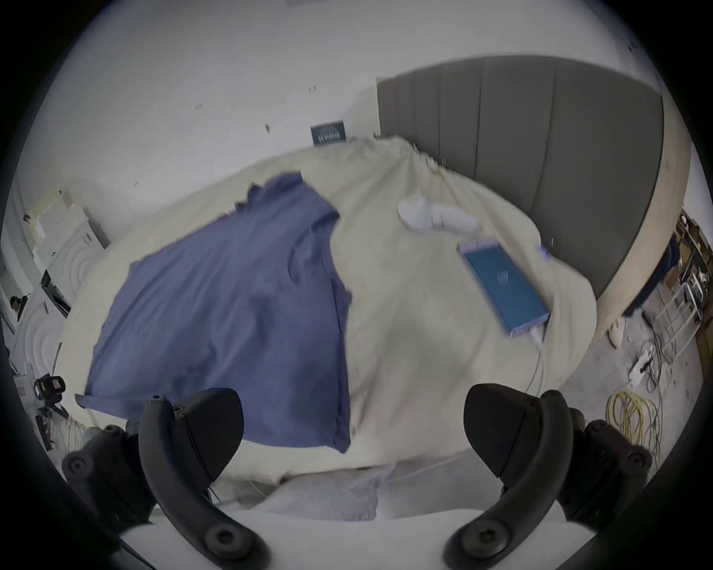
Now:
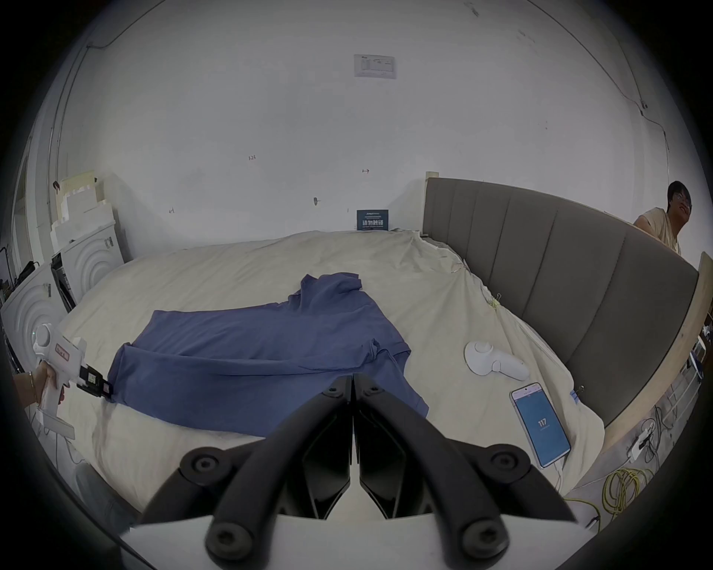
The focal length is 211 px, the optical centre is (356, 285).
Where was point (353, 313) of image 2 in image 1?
[290, 199]
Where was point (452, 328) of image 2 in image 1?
[388, 194]
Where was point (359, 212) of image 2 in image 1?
[313, 129]
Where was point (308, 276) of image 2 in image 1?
[254, 186]
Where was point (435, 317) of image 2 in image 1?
[372, 188]
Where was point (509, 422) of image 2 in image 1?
[456, 274]
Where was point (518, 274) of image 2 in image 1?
[461, 139]
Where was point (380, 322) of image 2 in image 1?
[314, 200]
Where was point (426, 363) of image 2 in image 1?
[356, 223]
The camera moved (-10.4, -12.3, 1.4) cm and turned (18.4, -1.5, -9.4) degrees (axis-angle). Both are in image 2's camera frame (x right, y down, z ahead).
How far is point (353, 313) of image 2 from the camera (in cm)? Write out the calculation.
Same point in image 1: (290, 199)
Lens distortion: too large to triangulate
Depth by eye ≈ 45.1 cm
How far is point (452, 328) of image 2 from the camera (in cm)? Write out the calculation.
Same point in image 1: (388, 194)
Lens distortion: too large to triangulate
Depth by eye ≈ 39.5 cm
